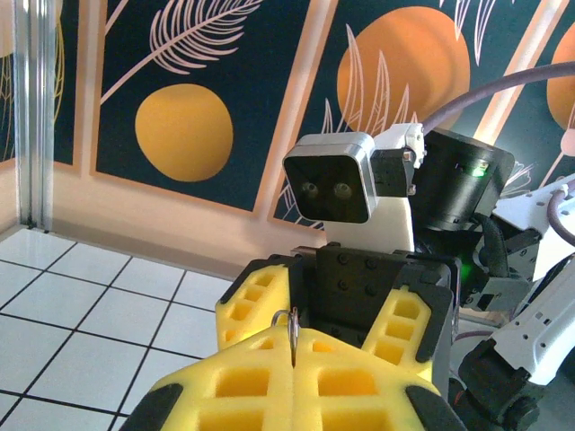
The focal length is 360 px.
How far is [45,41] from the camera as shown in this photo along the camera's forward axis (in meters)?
0.567

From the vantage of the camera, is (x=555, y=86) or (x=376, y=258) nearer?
(x=376, y=258)

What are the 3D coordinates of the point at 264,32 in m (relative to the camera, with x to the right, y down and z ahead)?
(-0.034, -0.301, 0.576)

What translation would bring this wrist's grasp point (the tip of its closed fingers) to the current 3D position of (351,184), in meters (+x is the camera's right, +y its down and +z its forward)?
(0.030, -0.050, 0.078)

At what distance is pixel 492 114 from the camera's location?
2.061 ft

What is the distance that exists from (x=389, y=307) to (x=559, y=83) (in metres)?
0.679

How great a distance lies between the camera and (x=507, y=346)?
1.397ft

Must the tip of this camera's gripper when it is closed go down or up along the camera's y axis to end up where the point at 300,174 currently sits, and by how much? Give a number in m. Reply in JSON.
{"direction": "up", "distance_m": 0.056}

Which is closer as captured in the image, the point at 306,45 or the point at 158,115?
the point at 306,45

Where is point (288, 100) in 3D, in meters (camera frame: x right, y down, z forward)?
(0.005, -0.205, 0.620)

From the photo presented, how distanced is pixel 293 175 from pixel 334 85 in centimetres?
47.9

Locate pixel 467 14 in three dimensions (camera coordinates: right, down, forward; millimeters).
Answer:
(291, -325, 563)

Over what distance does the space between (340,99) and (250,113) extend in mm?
160

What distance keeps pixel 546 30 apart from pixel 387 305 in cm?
66.1

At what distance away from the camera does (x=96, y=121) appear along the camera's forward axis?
63.3 cm

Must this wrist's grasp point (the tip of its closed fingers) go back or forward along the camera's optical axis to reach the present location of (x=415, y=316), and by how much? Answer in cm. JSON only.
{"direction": "forward", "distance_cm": 5.6}

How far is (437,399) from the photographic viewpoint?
6.0 cm

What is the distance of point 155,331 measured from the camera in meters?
0.508

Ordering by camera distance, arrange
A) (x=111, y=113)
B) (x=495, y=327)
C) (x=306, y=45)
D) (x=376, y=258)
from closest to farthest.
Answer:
(x=376, y=258), (x=306, y=45), (x=111, y=113), (x=495, y=327)

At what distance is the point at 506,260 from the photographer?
25.7 cm

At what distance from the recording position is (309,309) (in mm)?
217

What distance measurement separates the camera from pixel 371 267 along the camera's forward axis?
0.614 ft

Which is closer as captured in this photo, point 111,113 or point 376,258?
point 376,258

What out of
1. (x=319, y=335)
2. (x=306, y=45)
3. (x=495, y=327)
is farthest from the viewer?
(x=495, y=327)

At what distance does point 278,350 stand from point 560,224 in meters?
0.303

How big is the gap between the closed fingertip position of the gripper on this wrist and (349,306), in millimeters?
114

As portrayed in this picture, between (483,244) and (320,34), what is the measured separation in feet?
1.502
